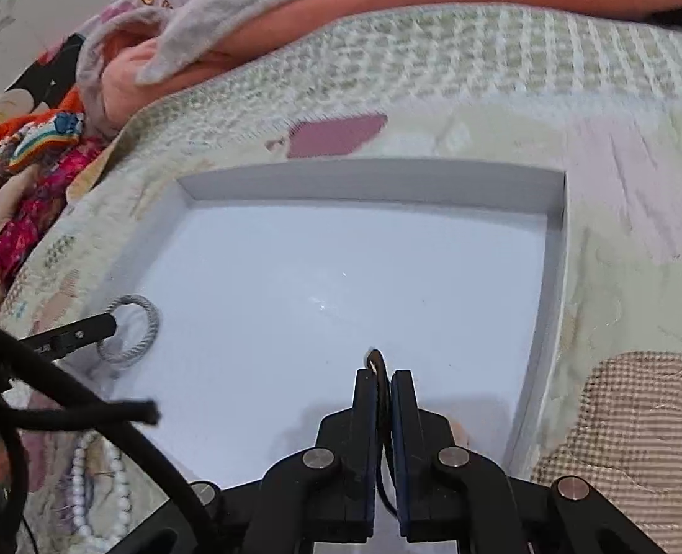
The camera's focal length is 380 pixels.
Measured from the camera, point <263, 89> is 20.2 inches away.
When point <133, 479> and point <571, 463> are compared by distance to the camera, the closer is point <571, 463>.
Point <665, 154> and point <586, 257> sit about 4.6 inches from each other.
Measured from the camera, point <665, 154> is 7.0 inches away.
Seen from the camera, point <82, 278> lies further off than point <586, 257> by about 9.9 inches.
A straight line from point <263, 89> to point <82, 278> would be 14.4 inches long.
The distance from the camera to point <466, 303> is 7.1 inches.
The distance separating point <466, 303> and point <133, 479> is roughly 9.3 inches.
